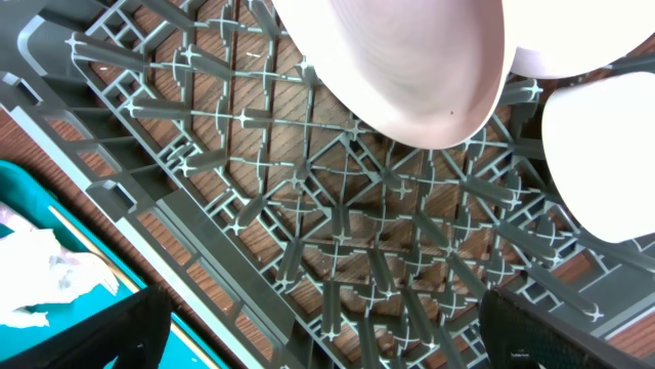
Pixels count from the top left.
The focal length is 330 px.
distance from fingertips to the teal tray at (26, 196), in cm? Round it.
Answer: 37 centimeters
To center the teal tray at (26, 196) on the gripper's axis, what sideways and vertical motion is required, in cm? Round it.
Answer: 29 centimeters to the left / 7 centimeters down
